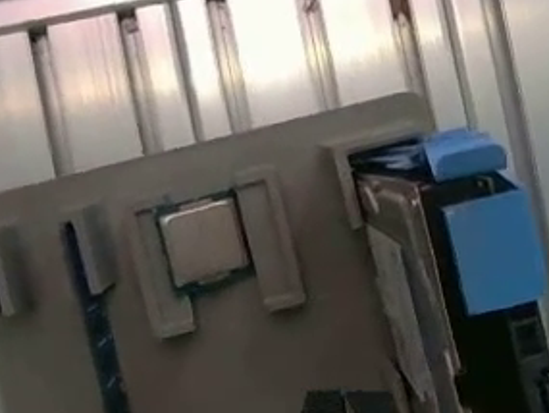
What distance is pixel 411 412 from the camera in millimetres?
301

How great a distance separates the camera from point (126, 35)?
1.117ft

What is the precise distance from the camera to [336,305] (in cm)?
33.1

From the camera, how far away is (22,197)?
332mm

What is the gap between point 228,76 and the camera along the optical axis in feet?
1.108

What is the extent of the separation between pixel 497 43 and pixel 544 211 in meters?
0.078

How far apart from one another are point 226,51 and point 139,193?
7.4cm

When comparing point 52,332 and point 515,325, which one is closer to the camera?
point 515,325

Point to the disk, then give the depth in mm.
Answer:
(449, 296), 184 mm

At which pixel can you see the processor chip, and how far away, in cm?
(201,238), 32.2 cm

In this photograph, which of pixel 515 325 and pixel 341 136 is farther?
pixel 341 136

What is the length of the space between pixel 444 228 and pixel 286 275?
15.0 cm

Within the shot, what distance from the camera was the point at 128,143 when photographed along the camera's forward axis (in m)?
0.338

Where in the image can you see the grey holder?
(243, 394)

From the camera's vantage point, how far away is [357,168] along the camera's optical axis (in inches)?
11.77

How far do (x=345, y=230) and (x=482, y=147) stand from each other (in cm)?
16.0

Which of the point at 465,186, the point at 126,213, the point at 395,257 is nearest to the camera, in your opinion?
the point at 465,186

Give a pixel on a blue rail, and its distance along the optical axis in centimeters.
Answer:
(484, 238), 17.9 centimeters

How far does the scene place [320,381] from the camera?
13.17 inches

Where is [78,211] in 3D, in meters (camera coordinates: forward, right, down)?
(0.310, -0.078, 0.001)

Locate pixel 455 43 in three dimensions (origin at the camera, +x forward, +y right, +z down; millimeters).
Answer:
(334, 81, -73)
